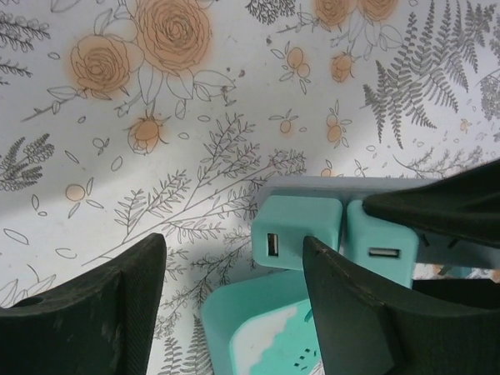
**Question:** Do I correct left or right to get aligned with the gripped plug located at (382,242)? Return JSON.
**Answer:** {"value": "right"}

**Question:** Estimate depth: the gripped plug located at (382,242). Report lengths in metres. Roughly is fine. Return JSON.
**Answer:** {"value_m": 0.13}

